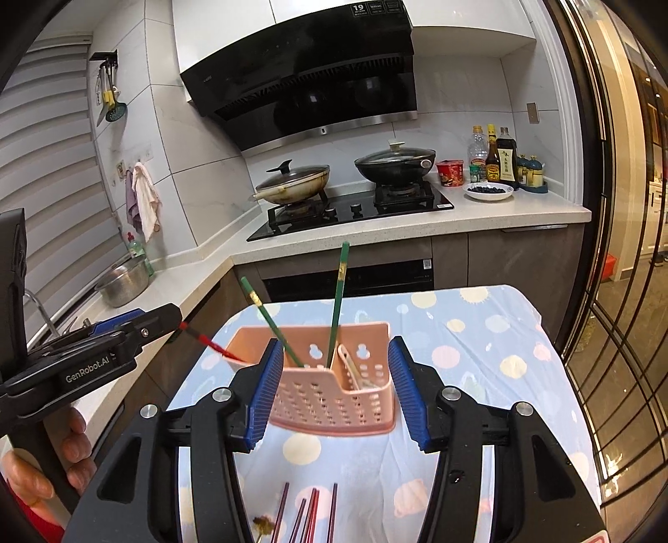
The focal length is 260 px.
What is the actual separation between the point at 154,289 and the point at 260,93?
0.864 meters

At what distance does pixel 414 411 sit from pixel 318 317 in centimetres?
44.8

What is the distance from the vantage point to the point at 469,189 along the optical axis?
0.828 meters

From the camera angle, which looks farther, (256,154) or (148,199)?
(256,154)

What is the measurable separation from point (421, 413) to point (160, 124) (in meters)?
1.063

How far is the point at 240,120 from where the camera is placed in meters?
0.979

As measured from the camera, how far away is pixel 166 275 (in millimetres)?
878

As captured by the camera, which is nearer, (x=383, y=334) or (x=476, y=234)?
(x=383, y=334)

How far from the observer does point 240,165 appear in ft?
3.905

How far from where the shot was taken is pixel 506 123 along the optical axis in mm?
906

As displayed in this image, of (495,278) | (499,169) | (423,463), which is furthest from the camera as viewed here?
(499,169)

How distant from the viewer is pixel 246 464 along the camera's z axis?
0.273 meters

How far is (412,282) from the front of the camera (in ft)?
2.699

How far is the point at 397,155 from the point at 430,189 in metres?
0.175

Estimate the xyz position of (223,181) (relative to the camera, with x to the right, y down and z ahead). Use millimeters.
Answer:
(-515, -457, 1047)

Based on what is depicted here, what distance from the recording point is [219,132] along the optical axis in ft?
3.297

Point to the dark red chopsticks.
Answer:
[309, 518]

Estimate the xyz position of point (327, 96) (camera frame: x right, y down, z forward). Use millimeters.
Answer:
(-36, -789, 907)
